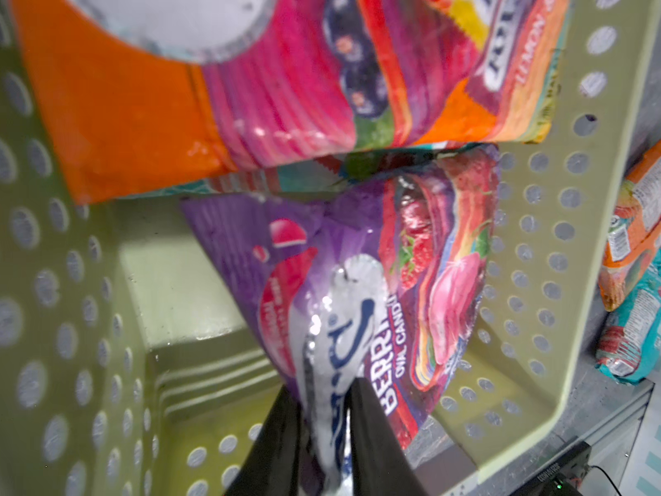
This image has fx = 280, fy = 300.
Q: Find how much the basket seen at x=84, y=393 is above or below the end effector axis, per the wrist camera.
[A] down by 22 millimetres
[B] up by 22 millimetres
A: B
Q: Lateral offset direction of the basket relative to the TCP: left or right?
[A] left
[B] right
A: A
Q: Should the end effector go left or right so it's aligned with the orange candy bag seen at x=632, y=221?
[A] right
[B] left
A: A
Q: Given the gripper's current pointing direction, how far ahead of the fingertips is the orange candy bag seen at x=632, y=221?
[A] 187 millimetres
[B] 48 millimetres
[C] 95 millimetres
[D] 369 millimetres
A: A
